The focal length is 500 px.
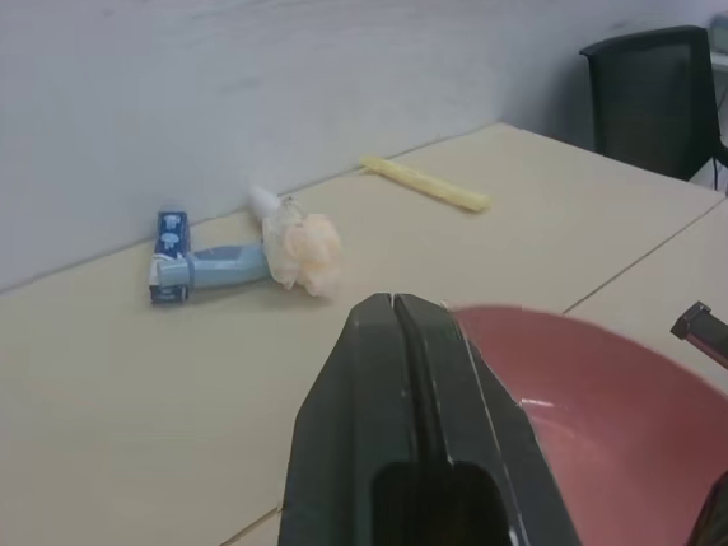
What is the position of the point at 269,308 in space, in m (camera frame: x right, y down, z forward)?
(-0.082, 0.031, 0.436)

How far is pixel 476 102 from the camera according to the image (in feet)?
2.668

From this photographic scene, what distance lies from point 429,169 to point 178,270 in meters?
0.378

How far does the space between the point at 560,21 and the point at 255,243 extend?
2.207 ft

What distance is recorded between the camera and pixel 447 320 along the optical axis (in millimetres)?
78

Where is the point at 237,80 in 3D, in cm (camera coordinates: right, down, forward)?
(-13.9, -21.2, 55.2)

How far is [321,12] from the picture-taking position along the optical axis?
1.900ft

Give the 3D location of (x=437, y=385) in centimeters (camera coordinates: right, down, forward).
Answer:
(0.9, 1.4, 6.4)

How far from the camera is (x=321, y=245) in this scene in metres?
0.437

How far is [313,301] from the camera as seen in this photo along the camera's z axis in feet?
1.451

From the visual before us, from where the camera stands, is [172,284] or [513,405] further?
[172,284]

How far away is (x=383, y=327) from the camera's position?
7.6cm

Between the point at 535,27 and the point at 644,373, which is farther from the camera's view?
the point at 535,27

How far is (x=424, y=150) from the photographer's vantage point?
2.417 ft

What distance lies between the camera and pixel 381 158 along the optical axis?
2.337ft

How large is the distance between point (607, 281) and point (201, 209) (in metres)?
0.439

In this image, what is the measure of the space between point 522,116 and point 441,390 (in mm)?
901

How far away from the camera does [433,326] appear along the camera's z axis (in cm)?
7.6

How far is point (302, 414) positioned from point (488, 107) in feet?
2.767

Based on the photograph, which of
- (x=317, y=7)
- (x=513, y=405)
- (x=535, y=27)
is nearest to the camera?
(x=513, y=405)

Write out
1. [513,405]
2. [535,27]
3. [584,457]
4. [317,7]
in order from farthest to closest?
[535,27], [317,7], [584,457], [513,405]

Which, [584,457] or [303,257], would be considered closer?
[584,457]

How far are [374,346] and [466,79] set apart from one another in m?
0.790
